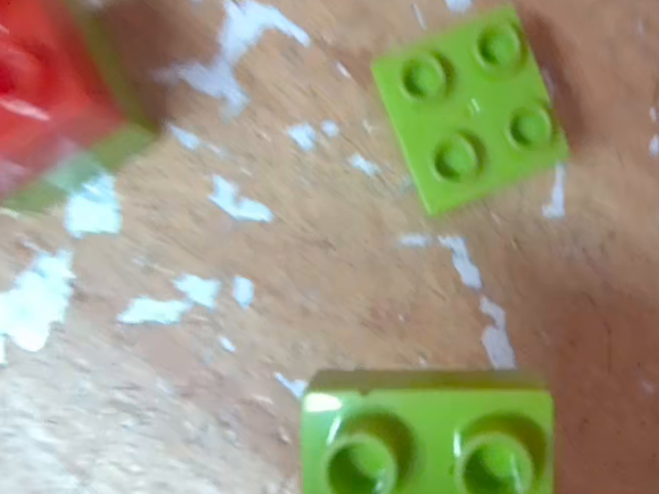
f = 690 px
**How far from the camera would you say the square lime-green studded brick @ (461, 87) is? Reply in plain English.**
About 13.8 centimeters from the camera.

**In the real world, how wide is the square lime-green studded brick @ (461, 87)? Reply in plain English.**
3.1 centimeters

